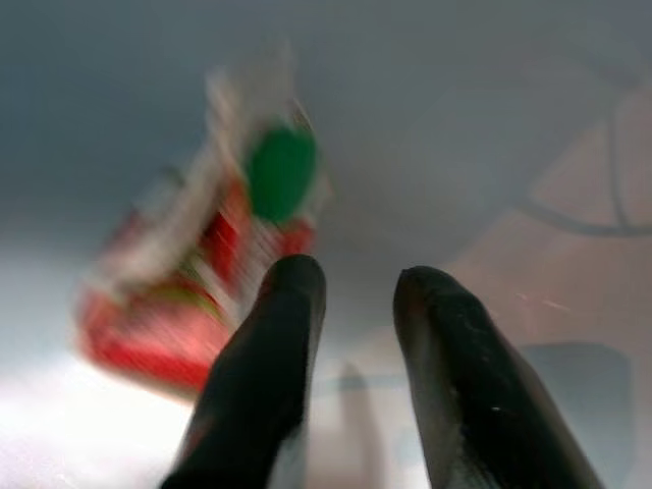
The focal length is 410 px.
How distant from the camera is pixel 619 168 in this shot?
214 mm

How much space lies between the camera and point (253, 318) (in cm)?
6.9

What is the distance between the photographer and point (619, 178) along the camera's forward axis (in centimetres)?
21.6

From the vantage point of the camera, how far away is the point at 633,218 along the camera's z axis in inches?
8.42

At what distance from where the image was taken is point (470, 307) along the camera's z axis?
0.073 metres

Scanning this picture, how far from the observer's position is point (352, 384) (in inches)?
6.00

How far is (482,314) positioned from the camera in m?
0.073

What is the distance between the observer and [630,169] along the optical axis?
0.212 m

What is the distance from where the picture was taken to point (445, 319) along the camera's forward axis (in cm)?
7.0
